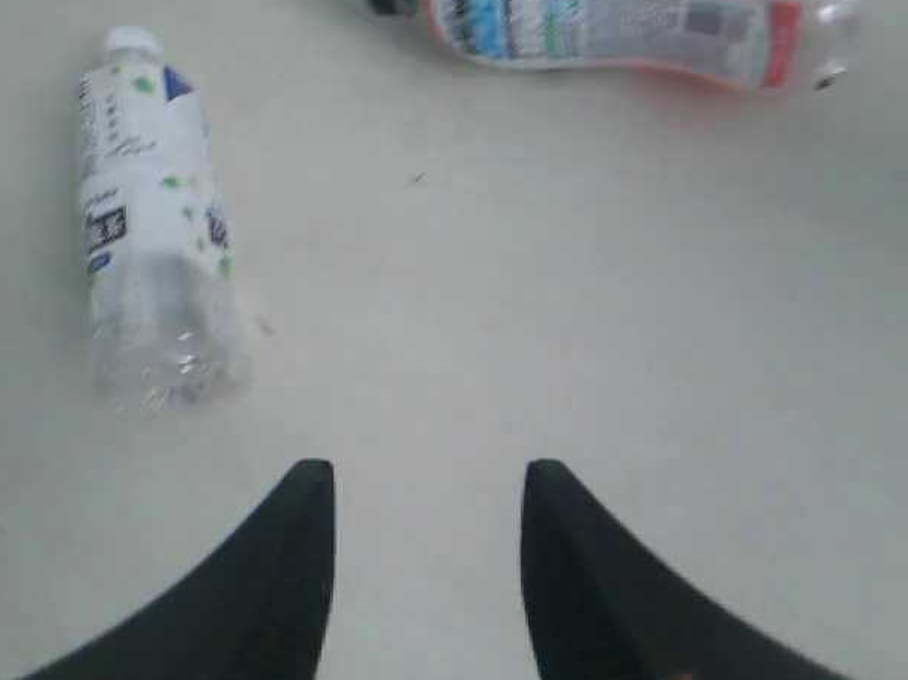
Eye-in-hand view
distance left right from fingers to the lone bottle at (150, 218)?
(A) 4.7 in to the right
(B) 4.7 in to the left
(B)
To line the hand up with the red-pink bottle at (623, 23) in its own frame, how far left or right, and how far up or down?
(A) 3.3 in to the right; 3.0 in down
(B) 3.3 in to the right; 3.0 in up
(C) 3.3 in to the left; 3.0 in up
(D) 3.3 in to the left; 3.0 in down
(B)
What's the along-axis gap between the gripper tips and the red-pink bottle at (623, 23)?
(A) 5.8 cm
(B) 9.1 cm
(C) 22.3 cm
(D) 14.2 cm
(C)
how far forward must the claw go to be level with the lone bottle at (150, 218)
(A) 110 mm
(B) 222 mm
(B)
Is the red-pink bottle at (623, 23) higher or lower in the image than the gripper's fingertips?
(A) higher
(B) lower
(A)
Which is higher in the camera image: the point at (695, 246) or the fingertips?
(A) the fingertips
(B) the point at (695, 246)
(B)
